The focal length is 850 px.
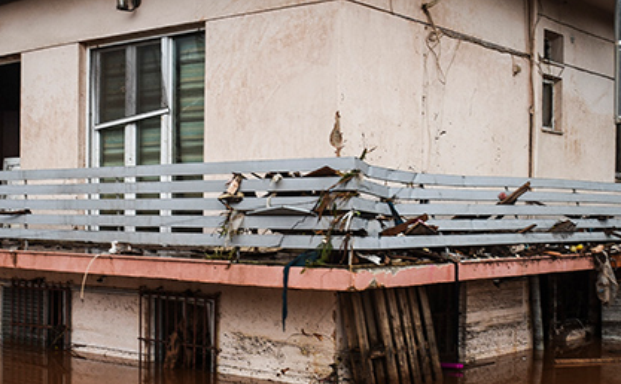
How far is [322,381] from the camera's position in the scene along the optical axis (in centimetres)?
847

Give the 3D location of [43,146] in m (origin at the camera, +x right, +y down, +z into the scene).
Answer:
(-3.53, -0.60, 11.17)

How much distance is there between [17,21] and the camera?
1165 centimetres

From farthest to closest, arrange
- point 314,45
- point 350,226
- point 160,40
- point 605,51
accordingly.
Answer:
point 605,51
point 160,40
point 314,45
point 350,226

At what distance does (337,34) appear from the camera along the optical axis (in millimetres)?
8514

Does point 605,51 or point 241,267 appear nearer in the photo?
point 241,267

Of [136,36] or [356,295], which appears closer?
[356,295]

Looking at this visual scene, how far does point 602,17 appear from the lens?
43.5 ft

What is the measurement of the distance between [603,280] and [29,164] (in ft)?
24.8

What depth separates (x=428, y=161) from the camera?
9.75m

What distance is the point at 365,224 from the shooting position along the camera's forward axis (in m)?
7.45

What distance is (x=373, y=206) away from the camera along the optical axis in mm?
7491

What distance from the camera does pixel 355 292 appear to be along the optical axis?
315 inches

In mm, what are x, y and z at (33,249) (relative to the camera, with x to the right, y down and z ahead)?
(-3393, 704, 10266)

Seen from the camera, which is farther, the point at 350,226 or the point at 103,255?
the point at 103,255

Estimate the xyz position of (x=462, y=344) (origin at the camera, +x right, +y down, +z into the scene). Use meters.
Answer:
(1.79, 1.81, 9.97)

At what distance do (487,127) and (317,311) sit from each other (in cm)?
370

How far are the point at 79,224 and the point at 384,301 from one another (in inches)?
137

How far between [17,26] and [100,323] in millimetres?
4324

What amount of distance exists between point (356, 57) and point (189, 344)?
146 inches

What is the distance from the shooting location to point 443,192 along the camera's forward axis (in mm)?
9409

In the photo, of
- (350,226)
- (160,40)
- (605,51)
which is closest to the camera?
(350,226)

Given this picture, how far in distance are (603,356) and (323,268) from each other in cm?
536
